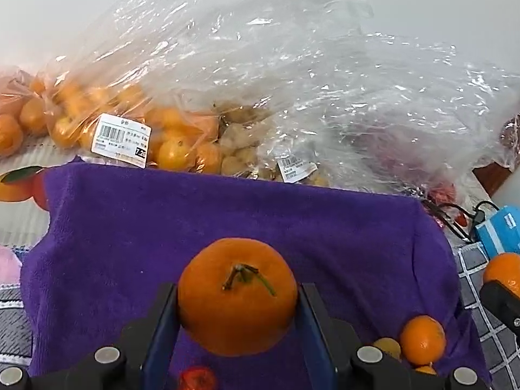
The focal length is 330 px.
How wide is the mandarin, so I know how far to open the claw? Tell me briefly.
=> Around 4.0 cm across.
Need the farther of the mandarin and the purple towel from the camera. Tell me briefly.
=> The purple towel, I'd say.
